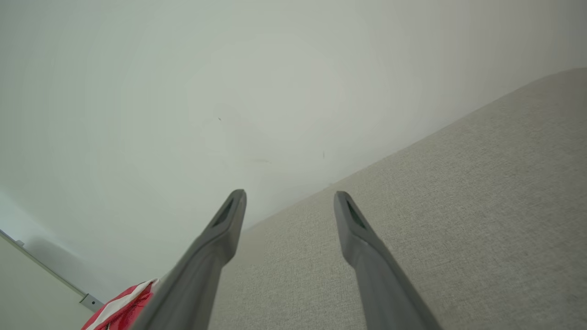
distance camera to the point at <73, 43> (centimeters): 55.3
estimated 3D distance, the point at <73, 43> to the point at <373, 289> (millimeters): 842
